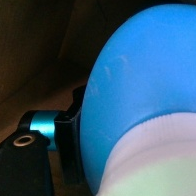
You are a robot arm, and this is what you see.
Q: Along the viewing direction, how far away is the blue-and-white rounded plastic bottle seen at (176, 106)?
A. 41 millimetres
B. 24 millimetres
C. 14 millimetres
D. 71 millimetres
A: D
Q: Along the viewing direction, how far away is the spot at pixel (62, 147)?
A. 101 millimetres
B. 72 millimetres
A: A
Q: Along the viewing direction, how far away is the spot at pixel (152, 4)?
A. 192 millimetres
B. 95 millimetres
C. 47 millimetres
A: A
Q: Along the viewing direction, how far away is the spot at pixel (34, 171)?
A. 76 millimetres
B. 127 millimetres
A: A
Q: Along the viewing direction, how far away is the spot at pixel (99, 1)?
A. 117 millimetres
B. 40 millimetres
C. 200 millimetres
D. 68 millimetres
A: C
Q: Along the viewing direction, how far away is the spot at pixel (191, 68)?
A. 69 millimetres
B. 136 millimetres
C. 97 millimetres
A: A
